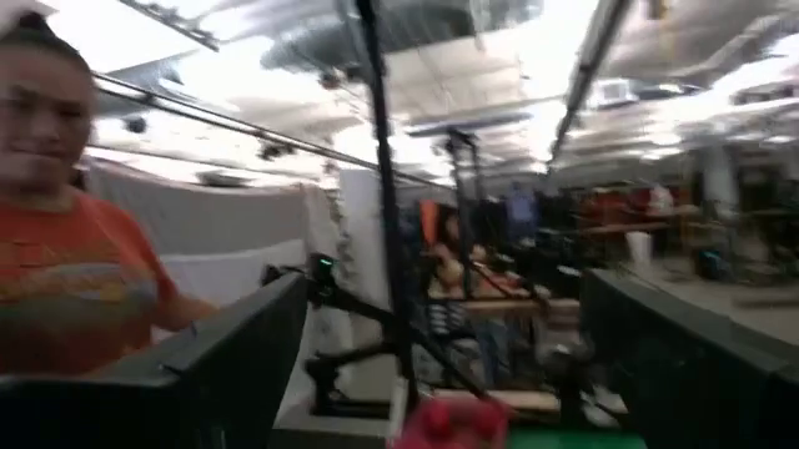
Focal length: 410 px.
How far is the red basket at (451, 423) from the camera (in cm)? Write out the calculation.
Real size: about 20.6 cm
Edge pixels: (406, 423), (507, 423)
Apparent size = 507 - 406 = 101 px
Depth = focal length * real size / apparent size = 410 * 20.6 / 101 = 83.6 cm
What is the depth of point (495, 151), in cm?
509.2
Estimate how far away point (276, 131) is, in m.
4.614
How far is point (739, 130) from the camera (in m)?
4.482
